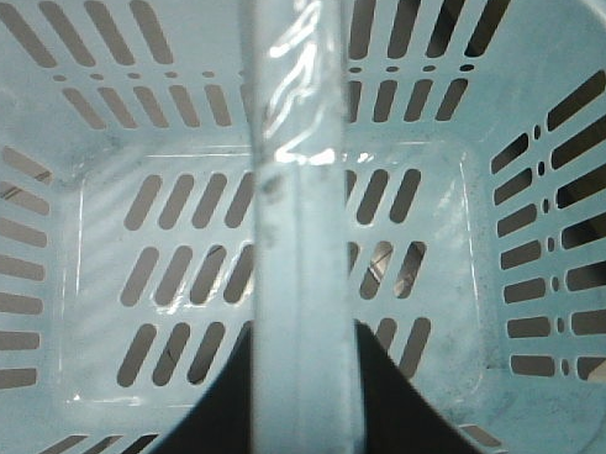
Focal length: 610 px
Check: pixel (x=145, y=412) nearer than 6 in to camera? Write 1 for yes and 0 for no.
0

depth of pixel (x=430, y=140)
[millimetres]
338

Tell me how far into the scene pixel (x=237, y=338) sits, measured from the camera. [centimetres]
33.5

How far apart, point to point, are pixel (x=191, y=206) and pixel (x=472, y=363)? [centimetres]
17.2

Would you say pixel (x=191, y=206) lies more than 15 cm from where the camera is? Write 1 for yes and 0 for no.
1

